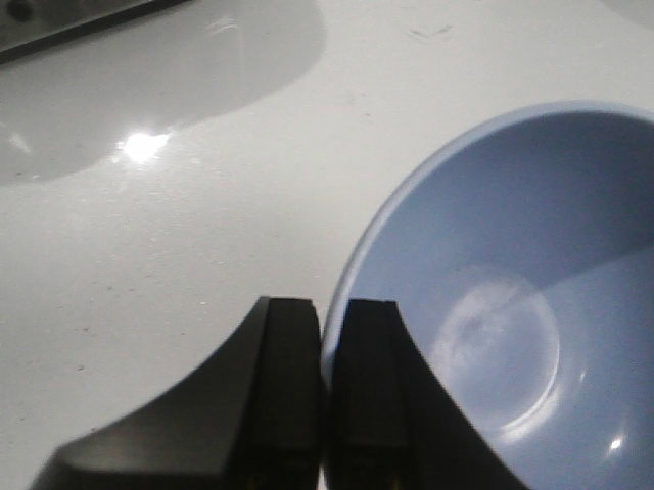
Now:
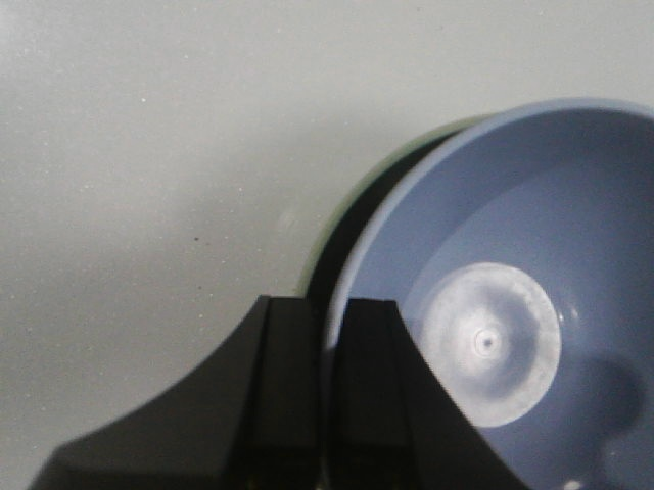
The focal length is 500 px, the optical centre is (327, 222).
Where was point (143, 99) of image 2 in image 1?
hidden
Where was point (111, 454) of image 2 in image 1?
on the gripper
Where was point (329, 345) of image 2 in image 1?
moved
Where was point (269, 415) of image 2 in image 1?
on the gripper
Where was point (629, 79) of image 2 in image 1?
out of view
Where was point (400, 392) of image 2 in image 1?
on the gripper
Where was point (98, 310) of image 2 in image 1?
hidden
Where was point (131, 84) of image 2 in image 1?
hidden
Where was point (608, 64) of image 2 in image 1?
out of view
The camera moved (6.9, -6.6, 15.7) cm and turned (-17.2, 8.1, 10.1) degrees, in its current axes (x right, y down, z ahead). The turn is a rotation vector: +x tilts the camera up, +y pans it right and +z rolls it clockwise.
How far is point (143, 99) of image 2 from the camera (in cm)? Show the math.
Match in image 1: hidden, so can't triangulate
Estimated depth ~ 17.7 cm
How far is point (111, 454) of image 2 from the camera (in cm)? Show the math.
Match in image 1: it moves with the camera, so can't triangulate
Estimated depth ~ 6.2 cm
